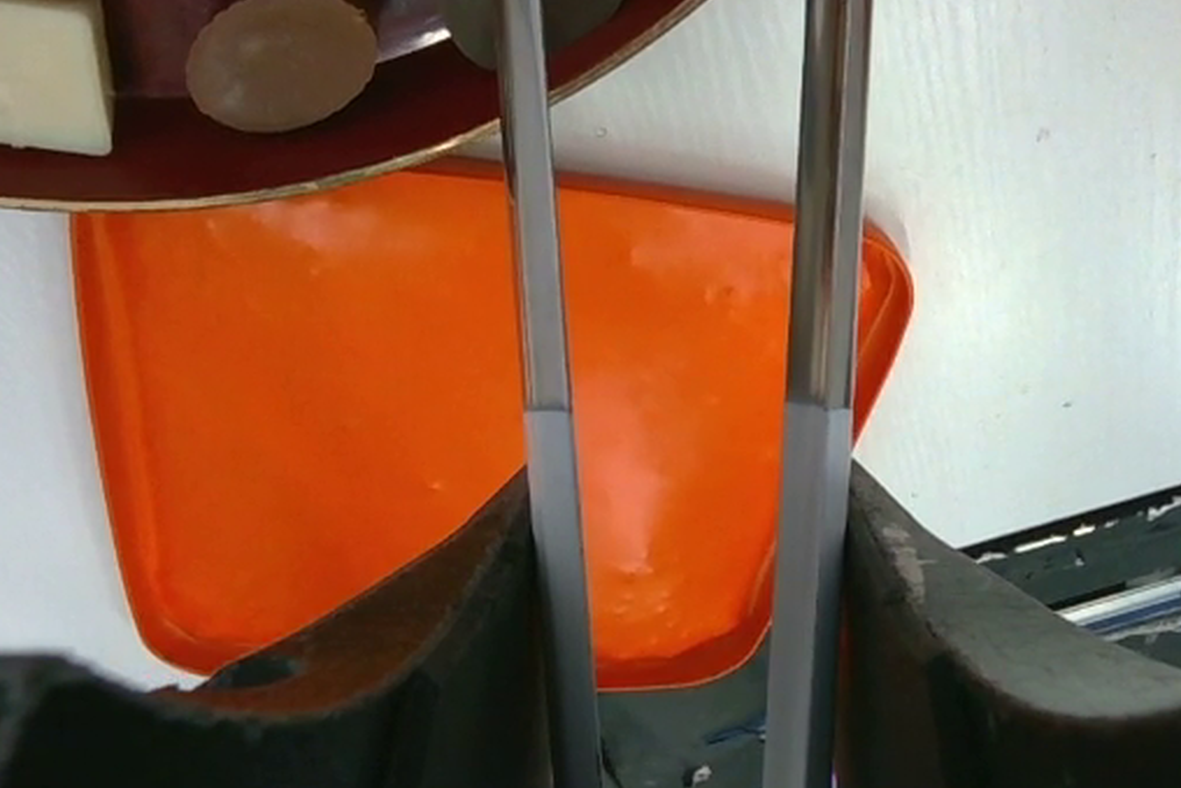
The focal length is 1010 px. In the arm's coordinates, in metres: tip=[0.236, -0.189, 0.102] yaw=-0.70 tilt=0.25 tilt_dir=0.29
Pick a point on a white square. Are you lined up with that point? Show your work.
White square: pixel (10, 47)
Going straight down, the gripper lands at: (693, 468)
Error right in the image ≈ -0.105 m
Error up in the image ≈ 0.042 m
Image right, in the arm's axes = (cos(yaw), sin(yaw)) = (cos(-0.70), sin(-0.70)) = (0.765, -0.644)
Image up, in the arm's axes = (-sin(yaw), cos(yaw)) = (0.644, 0.765)
Move = error right × image right + error up × image up = -0.105 × (0.765, -0.644) + 0.042 × (0.644, 0.765) = (-0.053, 0.100) m
Target = tip + move = (0.236, -0.189) + (-0.053, 0.100) = (0.183, -0.089) m
Length of the move = √((-0.053)² + 0.100²) = 0.113 m
Lined up (within 0.02 m)? 0.113 ≥ 0.02, so no
